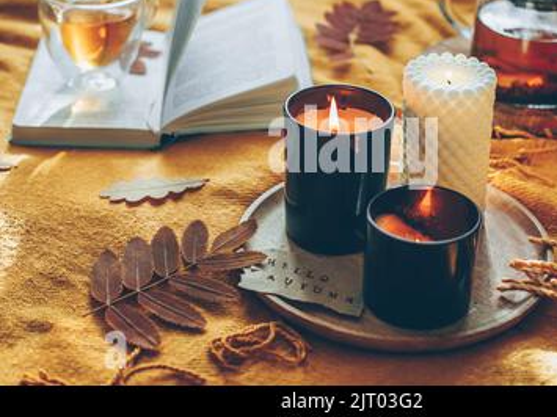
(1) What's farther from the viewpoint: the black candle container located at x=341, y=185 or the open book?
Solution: the open book
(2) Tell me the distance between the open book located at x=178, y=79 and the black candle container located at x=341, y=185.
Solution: 0.3 m
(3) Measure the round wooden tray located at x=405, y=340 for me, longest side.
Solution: 0.2 m
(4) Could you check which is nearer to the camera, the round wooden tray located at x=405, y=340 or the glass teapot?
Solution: the round wooden tray
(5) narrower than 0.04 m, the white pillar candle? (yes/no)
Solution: no
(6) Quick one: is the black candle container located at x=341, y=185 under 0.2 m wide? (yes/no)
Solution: yes
